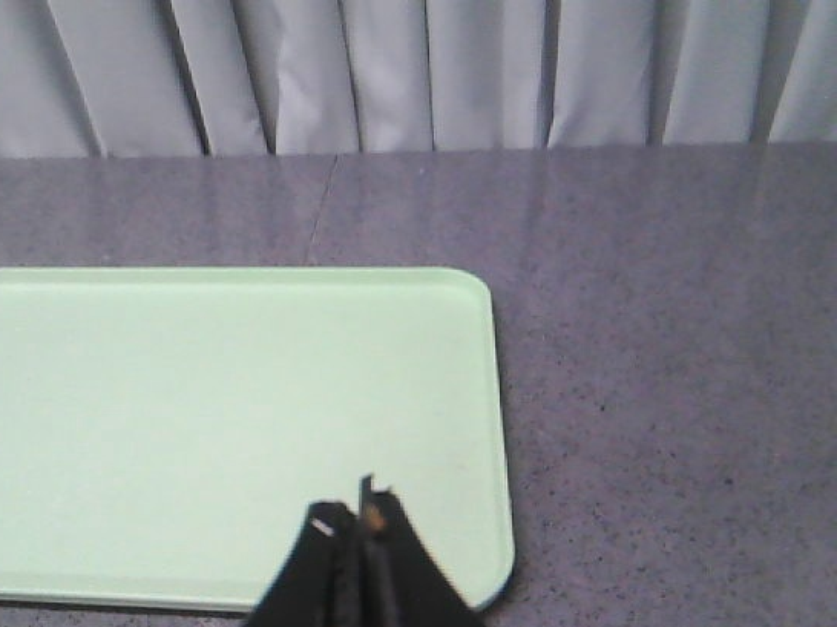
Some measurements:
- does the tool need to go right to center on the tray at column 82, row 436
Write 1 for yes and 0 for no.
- 0
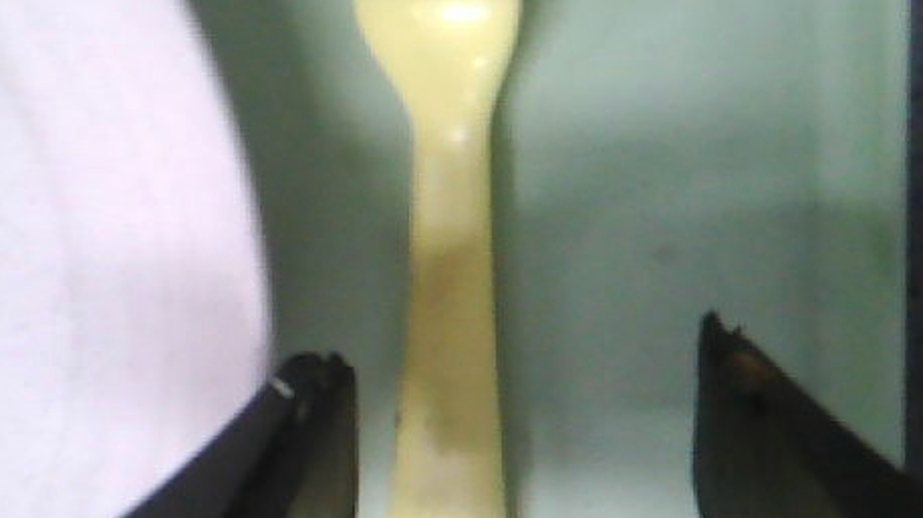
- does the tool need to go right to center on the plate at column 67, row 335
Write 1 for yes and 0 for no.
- 0
